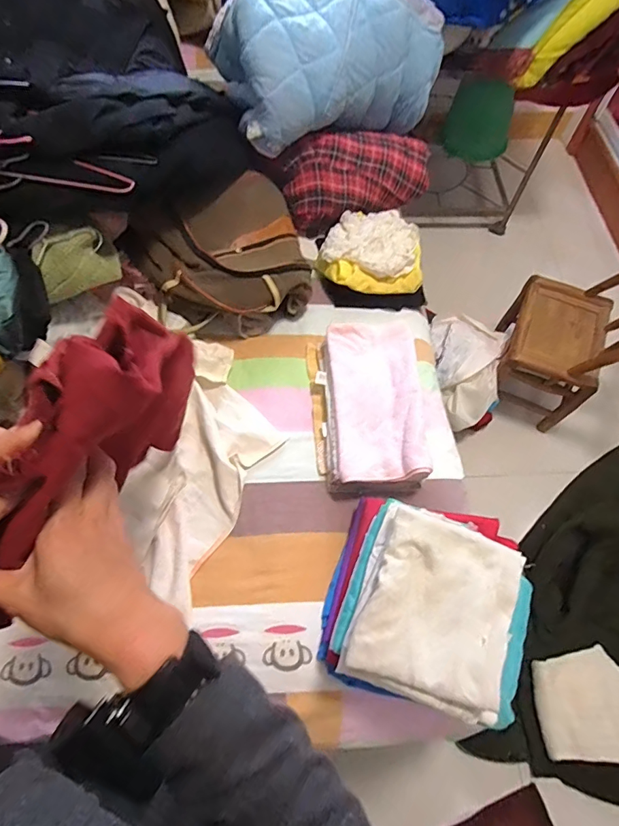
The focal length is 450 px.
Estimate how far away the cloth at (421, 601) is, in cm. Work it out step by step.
Endpoints: (473, 530), (421, 703)
Real span ≈ 26.3 cm
Span in the image = sqrt((473 - 421)^2 + (703 - 530)^2) = 181 px
Distance = focal length * real span / span in the image = 450 * 26.3 / 181 = 65.4 cm
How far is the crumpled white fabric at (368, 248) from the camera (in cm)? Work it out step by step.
Endpoints: (321, 244), (419, 244)
Real span ≈ 26.7 cm
Span in the image = 419 - 321 = 98 px
Distance = focal length * real span / span in the image = 450 * 26.7 / 98 = 122.6 cm
